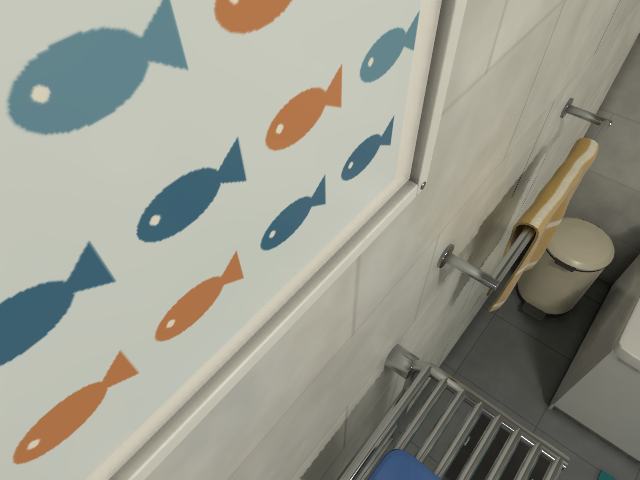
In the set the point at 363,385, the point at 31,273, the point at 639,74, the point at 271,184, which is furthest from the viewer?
the point at 639,74

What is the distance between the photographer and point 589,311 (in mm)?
1975

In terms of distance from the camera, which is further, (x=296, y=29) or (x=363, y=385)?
(x=363, y=385)

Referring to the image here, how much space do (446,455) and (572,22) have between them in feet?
2.08

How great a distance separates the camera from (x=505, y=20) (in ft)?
1.38

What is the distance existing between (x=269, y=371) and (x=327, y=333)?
92mm

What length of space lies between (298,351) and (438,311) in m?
0.67

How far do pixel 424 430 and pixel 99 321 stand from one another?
1.70m

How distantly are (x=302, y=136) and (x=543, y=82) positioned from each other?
1.938ft

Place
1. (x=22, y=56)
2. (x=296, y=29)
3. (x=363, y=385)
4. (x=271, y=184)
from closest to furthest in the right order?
1. (x=22, y=56)
2. (x=296, y=29)
3. (x=271, y=184)
4. (x=363, y=385)

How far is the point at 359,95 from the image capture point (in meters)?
0.26

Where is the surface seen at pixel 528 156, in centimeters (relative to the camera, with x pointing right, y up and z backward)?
(41.6, 16.6, -92.6)

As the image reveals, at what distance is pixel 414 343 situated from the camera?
99.0cm

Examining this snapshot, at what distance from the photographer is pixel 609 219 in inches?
73.45

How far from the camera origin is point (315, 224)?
0.975ft

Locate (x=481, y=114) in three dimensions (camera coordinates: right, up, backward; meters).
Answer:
(0.178, 0.139, -0.513)

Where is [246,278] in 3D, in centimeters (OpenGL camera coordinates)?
(-4.2, -2.2, -26.3)

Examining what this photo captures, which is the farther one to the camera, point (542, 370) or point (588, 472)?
point (542, 370)

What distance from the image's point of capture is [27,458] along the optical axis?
0.19 m

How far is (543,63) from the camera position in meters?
0.62

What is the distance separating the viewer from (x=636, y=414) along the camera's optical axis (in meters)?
1.42

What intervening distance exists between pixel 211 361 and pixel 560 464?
0.62 metres

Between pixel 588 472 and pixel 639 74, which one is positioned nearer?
pixel 639 74
